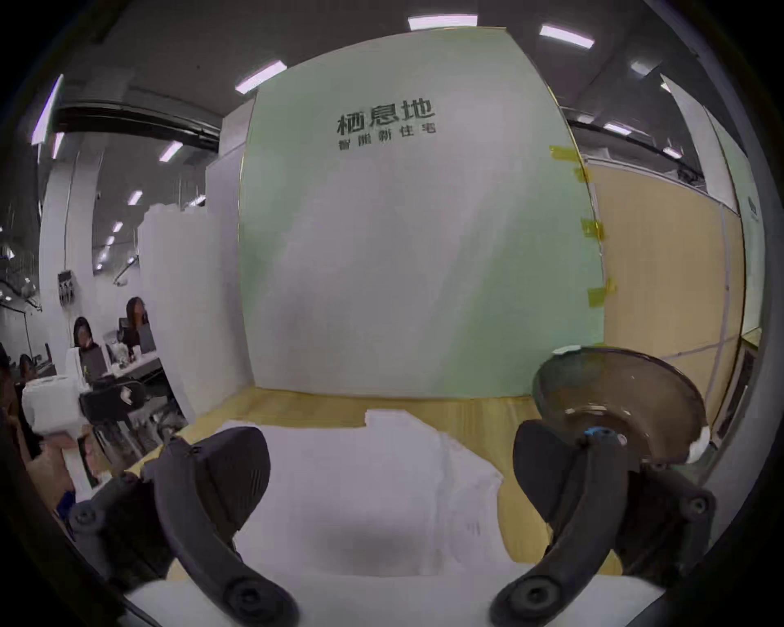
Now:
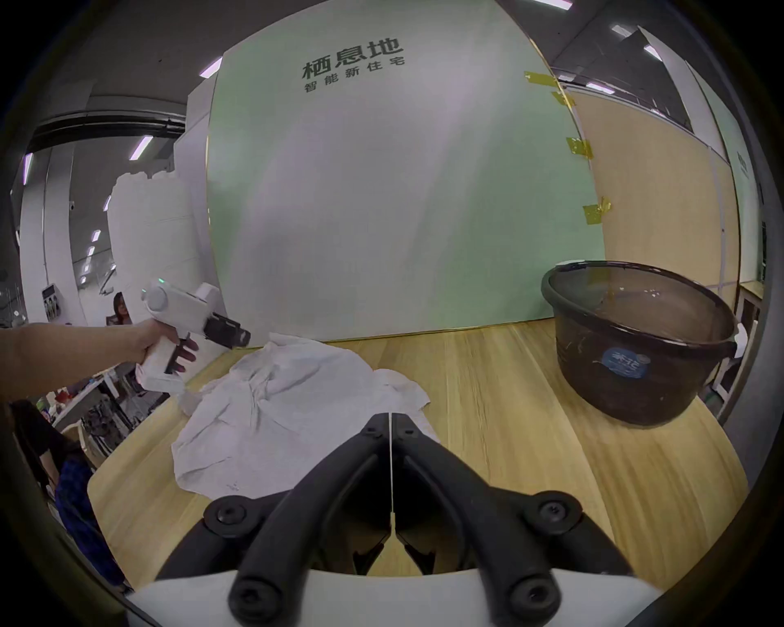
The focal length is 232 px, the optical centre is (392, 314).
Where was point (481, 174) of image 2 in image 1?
[498, 259]
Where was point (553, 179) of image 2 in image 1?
[564, 263]
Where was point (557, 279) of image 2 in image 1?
[550, 370]
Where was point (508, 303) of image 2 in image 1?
[509, 378]
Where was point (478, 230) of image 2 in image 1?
[489, 312]
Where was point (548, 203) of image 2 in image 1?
[557, 287]
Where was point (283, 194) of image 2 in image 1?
[312, 255]
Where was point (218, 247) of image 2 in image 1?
[246, 290]
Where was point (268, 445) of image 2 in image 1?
[293, 490]
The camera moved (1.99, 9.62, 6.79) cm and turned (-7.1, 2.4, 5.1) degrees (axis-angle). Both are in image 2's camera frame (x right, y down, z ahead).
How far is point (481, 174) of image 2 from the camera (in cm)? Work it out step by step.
Same point in image 1: (498, 259)
Lens distortion: too large to triangulate
Depth by eye ~ 44.0 cm
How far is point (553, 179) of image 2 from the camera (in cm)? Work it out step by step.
Same point in image 1: (564, 263)
Lens distortion: too large to triangulate
Depth by eye ~ 40.6 cm
